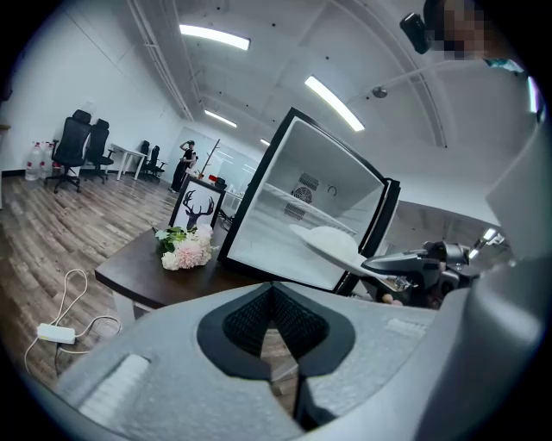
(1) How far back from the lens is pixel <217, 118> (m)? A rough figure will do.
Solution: 3.99 meters
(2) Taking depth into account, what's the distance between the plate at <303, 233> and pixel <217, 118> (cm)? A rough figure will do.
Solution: 586 centimeters
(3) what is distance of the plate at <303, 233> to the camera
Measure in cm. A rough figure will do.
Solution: 22 centimeters
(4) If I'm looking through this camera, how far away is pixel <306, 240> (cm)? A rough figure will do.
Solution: 21 centimeters
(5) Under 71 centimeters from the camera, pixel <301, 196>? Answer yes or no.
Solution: Yes
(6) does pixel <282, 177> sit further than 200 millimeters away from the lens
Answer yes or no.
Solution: Yes
